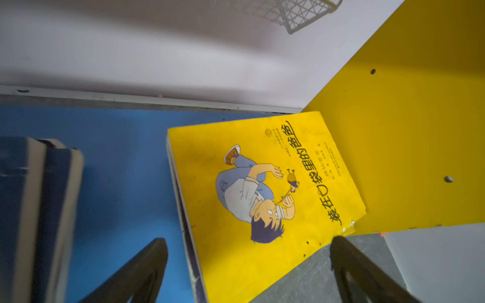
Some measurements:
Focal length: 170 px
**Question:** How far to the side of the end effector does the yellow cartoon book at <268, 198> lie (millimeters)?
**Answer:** 25 mm right

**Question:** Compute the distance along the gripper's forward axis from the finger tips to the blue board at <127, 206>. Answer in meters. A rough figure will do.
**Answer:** 0.06 m

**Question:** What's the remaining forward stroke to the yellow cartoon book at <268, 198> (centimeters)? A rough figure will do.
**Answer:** 7 cm

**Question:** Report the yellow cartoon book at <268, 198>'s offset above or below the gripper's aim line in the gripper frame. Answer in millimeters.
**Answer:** 30 mm down

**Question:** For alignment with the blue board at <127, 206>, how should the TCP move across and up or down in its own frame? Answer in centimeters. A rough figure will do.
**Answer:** 11 cm left and 3 cm down

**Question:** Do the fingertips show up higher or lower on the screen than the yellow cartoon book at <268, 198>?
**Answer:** lower

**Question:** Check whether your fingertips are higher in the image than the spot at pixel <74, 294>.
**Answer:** yes

